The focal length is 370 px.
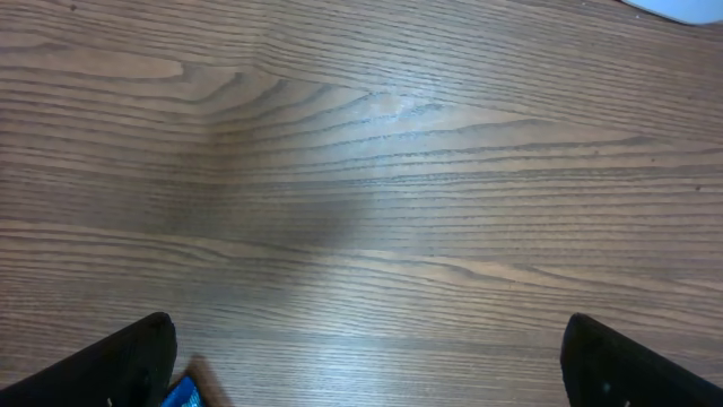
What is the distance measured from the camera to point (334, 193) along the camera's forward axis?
10.87 inches

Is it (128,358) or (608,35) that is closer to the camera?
(128,358)

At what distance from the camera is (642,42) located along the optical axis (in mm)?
287

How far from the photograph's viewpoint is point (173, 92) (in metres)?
0.250

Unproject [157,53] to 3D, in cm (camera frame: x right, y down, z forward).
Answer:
(-13.8, -10.2, 24.5)

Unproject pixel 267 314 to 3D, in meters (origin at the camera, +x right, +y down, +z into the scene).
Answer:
(-0.075, 0.086, 0.286)

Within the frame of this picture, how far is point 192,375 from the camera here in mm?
287

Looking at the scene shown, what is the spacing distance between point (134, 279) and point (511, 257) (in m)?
0.293

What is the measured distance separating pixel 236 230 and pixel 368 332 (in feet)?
0.437

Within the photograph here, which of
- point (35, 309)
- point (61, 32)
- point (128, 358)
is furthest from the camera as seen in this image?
point (35, 309)

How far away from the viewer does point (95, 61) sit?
0.241 m

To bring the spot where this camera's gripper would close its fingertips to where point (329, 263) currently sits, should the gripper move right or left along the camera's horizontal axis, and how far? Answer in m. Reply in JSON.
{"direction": "left", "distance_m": 0.025}

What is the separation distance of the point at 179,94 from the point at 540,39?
0.876ft

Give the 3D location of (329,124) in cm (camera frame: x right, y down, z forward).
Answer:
(-2.4, -5.8, 26.7)

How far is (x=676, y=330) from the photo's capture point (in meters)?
0.339

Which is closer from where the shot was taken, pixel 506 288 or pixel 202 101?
pixel 202 101

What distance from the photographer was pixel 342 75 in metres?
0.262

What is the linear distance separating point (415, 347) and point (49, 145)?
30.8 cm

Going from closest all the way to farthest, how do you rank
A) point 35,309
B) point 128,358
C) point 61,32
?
point 128,358
point 61,32
point 35,309

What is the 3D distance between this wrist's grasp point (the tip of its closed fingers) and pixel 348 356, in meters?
0.225

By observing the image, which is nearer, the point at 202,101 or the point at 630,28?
the point at 202,101

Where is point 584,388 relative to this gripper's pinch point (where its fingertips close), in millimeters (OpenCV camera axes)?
(50, 7, -15)

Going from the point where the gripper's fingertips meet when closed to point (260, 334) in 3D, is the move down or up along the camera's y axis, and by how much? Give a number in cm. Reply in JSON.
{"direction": "down", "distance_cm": 6.8}

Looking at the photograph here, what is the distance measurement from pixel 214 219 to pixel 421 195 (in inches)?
6.17

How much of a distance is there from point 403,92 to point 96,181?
226 mm

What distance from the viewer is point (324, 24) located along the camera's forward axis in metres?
0.255

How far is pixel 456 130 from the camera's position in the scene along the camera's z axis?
280 mm
